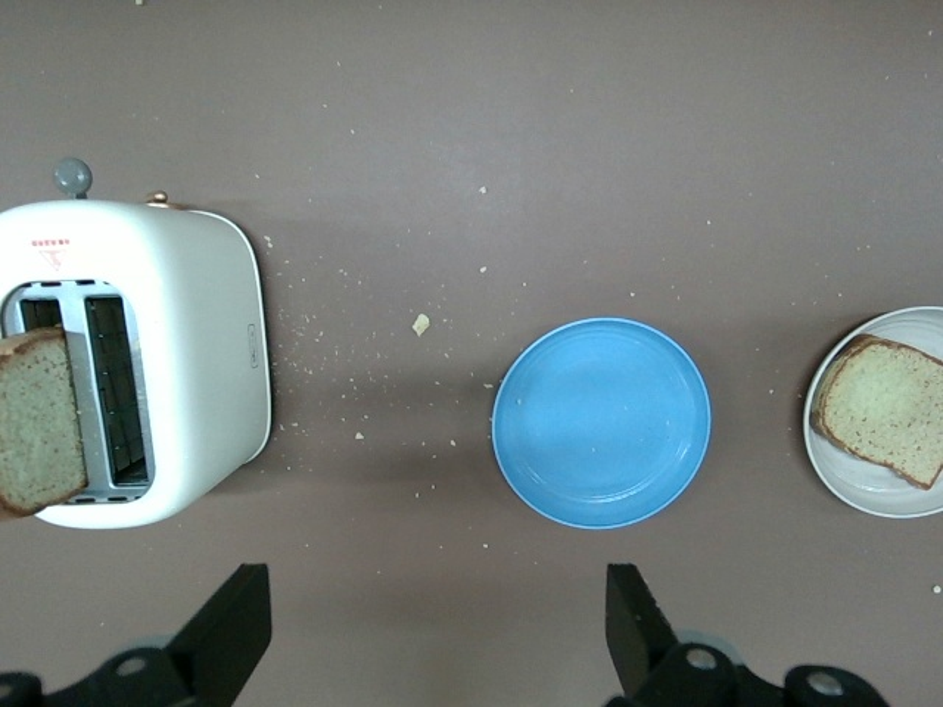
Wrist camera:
<question>How far must you still advance to be level with the white toaster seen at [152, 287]?
Options: 963 mm | 95 mm | 206 mm | 445 mm</question>
<answer>206 mm</answer>
<question>How far above or below the gripper's pointing line does the white toaster sit in the in-hand camera?
Options: 91 mm up | 91 mm down</question>
<answer>91 mm up</answer>
<question>Which way should I jog the tool to line it up with the white toaster, left or right?
Options: left | right</question>
<answer>left</answer>
<question>Side offset from my fingertips to the blue plate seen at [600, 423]?
Options: 126 mm to the right | 126 mm to the left</question>
<answer>126 mm to the right</answer>
